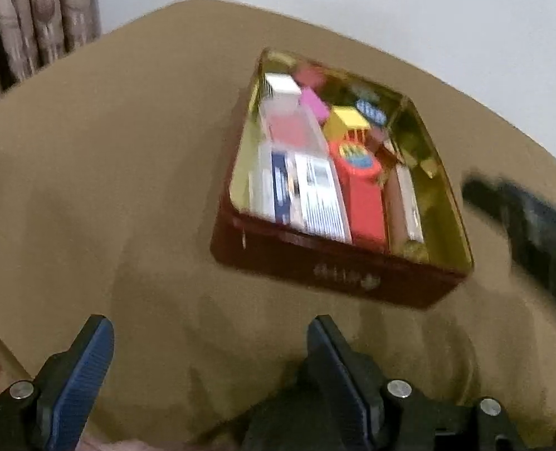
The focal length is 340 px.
* **the surface at (222, 160) range from camera:** 280 millimeters
* **camera range to the round counter at (80, 199):** 223 millimeters
* **depth reading for the surface at (464, 24):** 485 millimeters
